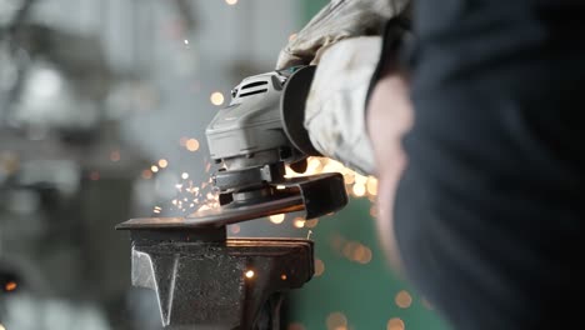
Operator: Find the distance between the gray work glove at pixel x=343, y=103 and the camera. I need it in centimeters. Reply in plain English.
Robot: Measured from the camera, the gray work glove at pixel x=343, y=103 is 57.5 centimeters away.
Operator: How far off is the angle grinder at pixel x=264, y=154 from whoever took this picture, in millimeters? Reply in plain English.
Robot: The estimated depth of the angle grinder at pixel x=264, y=154 from the camera is 713 millimeters.
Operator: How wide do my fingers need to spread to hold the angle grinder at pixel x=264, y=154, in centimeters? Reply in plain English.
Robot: For the angle grinder at pixel x=264, y=154, the width is 11.7 centimeters.
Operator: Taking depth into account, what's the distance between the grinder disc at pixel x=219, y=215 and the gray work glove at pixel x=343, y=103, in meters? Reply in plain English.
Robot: The real-world distance between the grinder disc at pixel x=219, y=215 and the gray work glove at pixel x=343, y=103 is approximately 0.173 meters.
